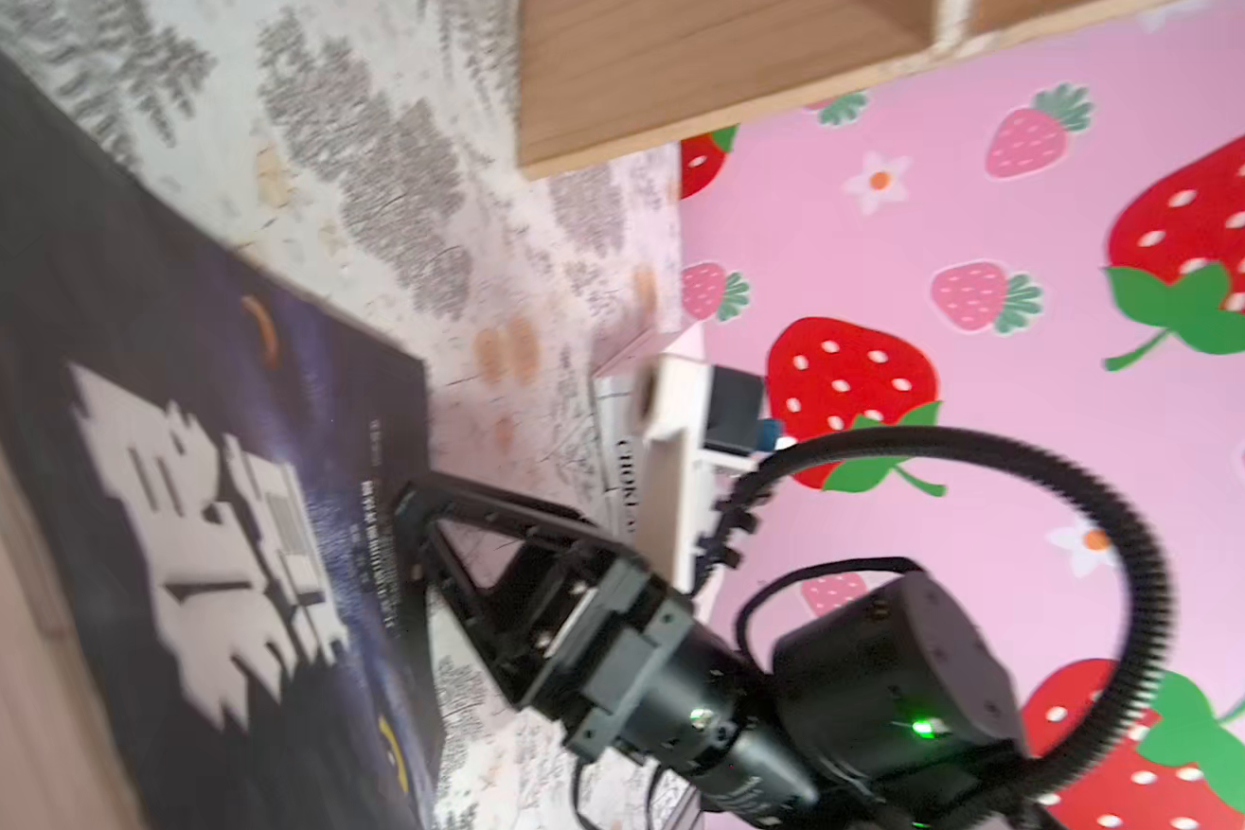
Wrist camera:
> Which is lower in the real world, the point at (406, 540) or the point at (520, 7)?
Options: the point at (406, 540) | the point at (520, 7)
the point at (520, 7)
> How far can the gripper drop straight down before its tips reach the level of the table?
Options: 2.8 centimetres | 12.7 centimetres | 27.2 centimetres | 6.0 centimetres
12.7 centimetres
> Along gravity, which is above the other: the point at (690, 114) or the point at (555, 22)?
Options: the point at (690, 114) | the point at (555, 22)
the point at (690, 114)
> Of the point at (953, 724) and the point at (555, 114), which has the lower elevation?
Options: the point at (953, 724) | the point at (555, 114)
the point at (555, 114)
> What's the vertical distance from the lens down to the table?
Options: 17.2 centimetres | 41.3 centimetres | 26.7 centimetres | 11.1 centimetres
17.2 centimetres
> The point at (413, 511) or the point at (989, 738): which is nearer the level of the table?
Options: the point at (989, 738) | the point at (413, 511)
the point at (413, 511)
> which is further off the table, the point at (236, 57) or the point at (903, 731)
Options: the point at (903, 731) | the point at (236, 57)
the point at (903, 731)
